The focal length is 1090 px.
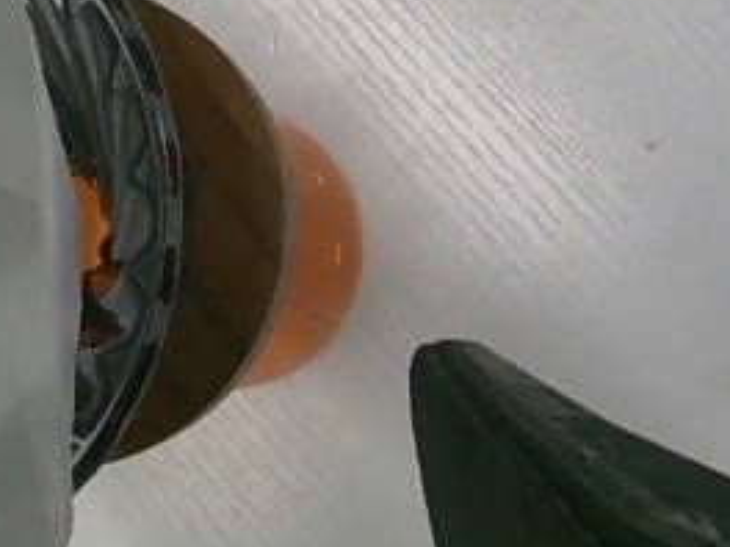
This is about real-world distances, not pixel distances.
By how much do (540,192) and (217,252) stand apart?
15.5 cm

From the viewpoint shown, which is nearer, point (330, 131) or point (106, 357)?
point (106, 357)

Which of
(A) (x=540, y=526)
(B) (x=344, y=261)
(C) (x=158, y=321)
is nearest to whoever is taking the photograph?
(A) (x=540, y=526)

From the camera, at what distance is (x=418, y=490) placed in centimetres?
34.4

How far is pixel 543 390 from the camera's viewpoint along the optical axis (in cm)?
12.2

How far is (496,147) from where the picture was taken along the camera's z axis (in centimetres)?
34.2

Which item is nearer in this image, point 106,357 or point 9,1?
point 9,1

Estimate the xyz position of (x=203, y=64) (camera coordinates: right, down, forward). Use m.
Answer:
(-0.032, -0.041, 0.211)

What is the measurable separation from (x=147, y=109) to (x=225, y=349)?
7.3 centimetres

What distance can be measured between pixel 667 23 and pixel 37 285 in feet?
0.845

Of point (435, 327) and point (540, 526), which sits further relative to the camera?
point (435, 327)

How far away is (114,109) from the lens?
0.148m

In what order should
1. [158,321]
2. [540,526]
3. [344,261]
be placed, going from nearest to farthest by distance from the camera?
[540,526] → [158,321] → [344,261]

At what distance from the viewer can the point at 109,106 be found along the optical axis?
148 mm

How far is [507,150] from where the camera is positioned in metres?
0.342

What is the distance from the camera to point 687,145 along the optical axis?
335mm

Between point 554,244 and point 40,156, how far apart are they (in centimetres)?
23.7

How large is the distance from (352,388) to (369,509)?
0.124 feet

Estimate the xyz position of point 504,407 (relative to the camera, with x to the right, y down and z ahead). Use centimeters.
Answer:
(1.4, 1.4, 11.6)

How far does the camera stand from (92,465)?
0.491ft

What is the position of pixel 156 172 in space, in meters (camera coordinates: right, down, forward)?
(-0.029, -0.014, 0.147)

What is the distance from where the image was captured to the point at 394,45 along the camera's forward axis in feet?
1.138
